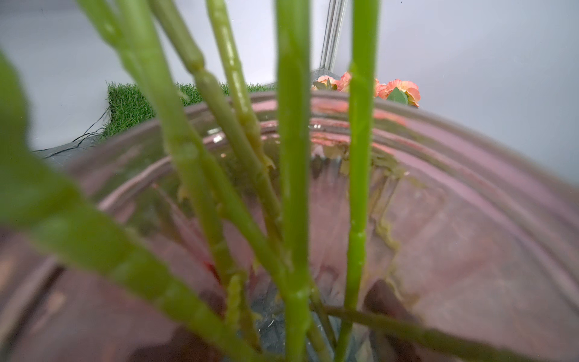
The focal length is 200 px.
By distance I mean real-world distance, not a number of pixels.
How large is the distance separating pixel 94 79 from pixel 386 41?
2.227 feet

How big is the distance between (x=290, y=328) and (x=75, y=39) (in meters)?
0.501

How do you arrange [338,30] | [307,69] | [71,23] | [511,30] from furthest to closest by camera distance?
1. [338,30]
2. [511,30]
3. [71,23]
4. [307,69]

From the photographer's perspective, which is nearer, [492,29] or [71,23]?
[71,23]

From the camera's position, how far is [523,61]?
1.316ft

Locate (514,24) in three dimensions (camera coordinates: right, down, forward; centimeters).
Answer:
(43.9, -28.1, 39.4)

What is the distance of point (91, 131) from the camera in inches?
14.47

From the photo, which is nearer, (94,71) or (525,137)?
(94,71)

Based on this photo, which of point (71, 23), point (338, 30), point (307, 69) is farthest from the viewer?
point (338, 30)

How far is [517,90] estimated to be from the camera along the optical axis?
42.2 centimetres

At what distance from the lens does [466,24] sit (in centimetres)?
44.0

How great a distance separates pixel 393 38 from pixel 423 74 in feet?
0.413

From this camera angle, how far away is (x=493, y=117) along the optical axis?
1.517ft

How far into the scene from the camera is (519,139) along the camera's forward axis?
445 mm

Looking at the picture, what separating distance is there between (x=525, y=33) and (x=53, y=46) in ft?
2.709

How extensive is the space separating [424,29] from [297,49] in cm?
63.7

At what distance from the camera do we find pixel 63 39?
316 mm

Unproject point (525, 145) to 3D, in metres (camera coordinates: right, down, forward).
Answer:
(0.517, -0.068, 0.442)

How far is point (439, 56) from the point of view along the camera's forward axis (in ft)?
1.613

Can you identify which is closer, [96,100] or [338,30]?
[96,100]

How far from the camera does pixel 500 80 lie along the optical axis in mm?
434

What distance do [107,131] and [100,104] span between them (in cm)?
8.1

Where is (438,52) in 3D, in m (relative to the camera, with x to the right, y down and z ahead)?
(0.363, -0.286, 0.491)
